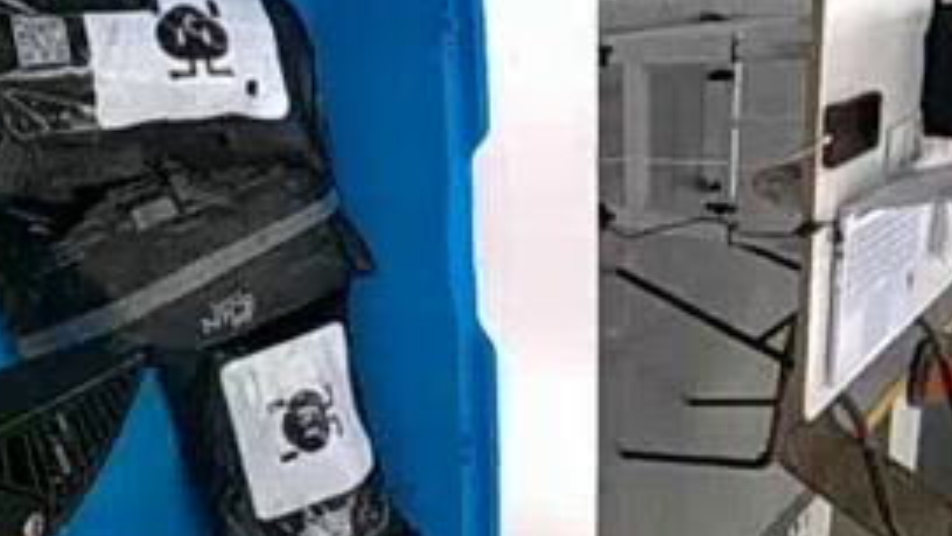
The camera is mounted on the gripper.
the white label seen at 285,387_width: 1.9 inches
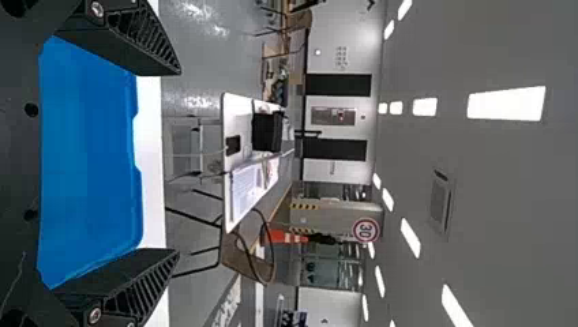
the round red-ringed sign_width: 16.1 inches
